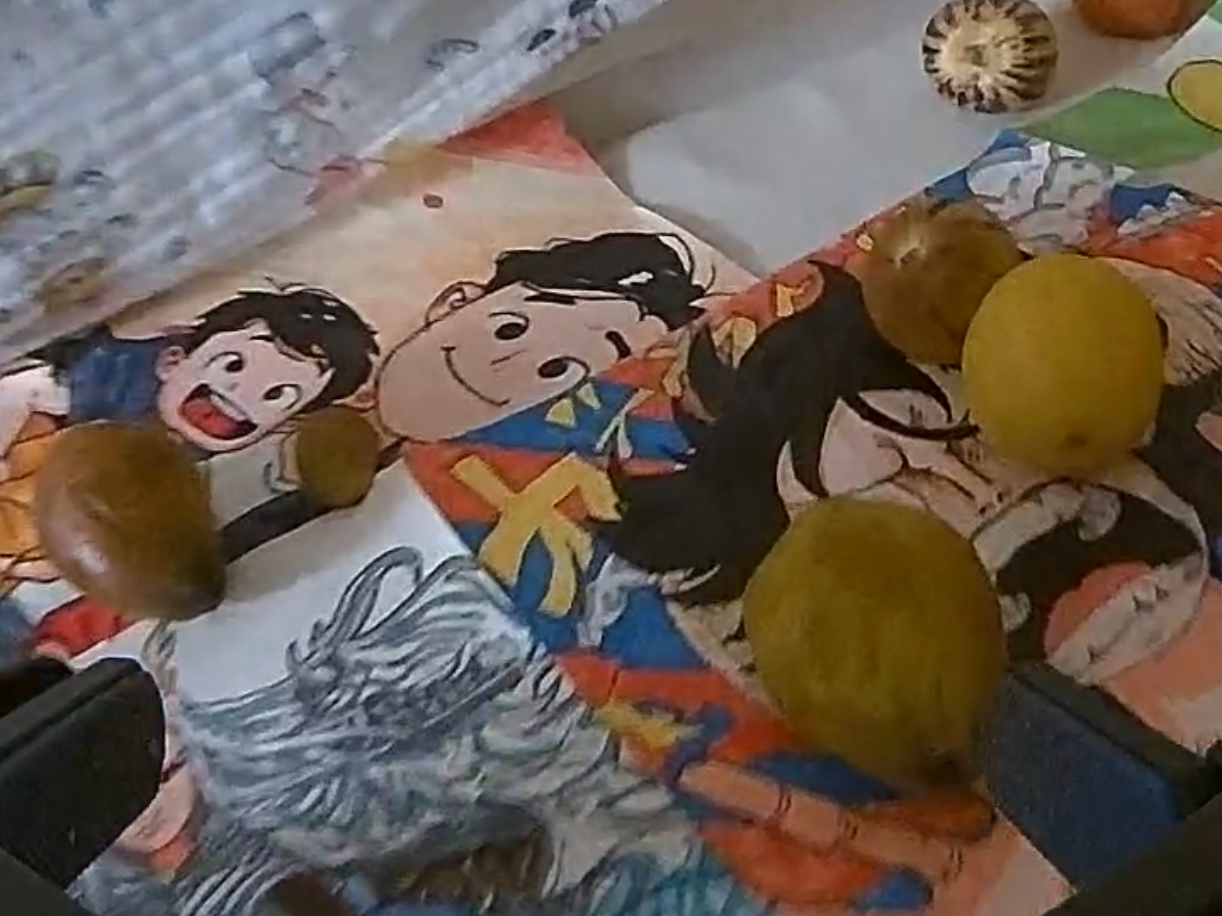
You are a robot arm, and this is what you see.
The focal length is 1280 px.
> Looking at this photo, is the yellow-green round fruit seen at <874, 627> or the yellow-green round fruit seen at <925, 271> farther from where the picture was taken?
The yellow-green round fruit seen at <925, 271>
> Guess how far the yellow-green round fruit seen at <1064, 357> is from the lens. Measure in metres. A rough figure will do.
0.31 meters
